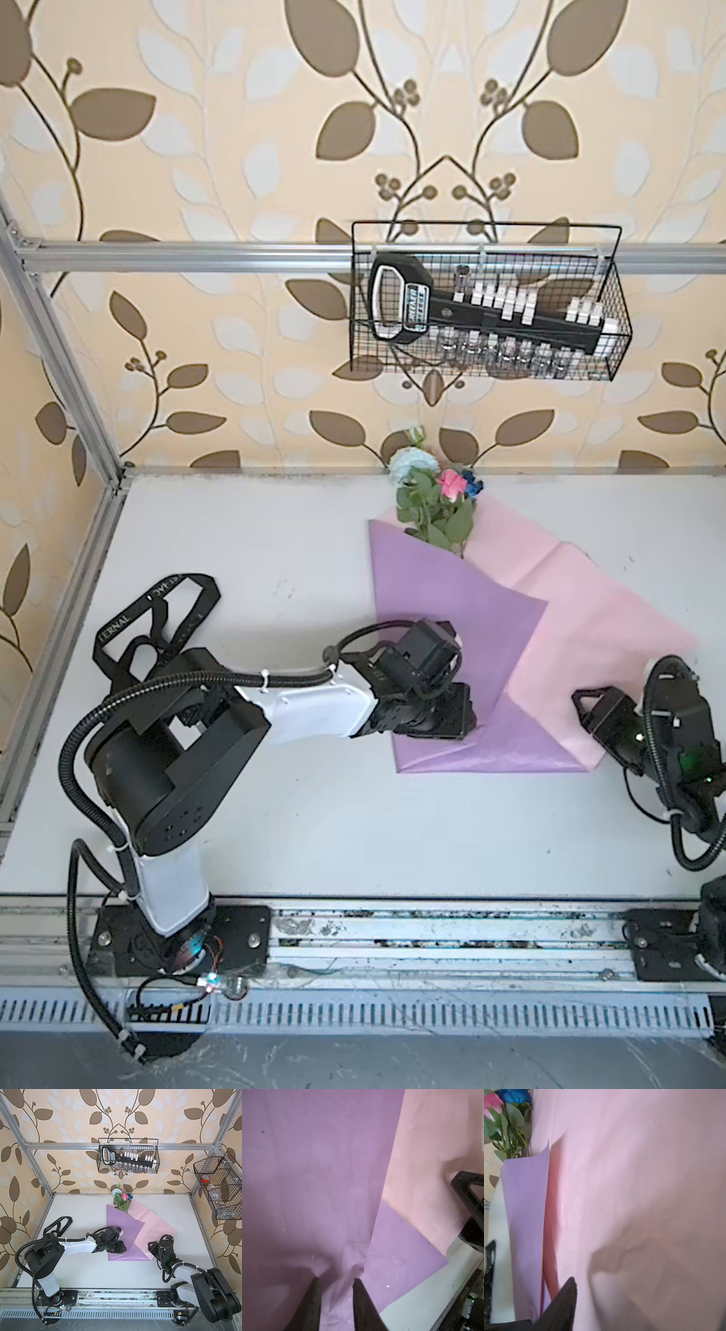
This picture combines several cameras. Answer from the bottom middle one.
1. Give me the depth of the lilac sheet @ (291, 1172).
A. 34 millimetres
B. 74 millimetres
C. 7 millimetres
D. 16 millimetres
B. 74 millimetres
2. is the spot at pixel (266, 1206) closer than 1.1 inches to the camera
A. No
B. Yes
A. No
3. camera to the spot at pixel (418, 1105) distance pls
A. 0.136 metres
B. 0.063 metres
A. 0.136 metres
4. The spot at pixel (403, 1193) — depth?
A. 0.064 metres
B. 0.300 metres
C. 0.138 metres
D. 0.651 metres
C. 0.138 metres
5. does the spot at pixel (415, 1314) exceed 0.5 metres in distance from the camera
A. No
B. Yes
A. No
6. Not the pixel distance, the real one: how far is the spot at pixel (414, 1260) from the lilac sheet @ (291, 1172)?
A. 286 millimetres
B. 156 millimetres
B. 156 millimetres
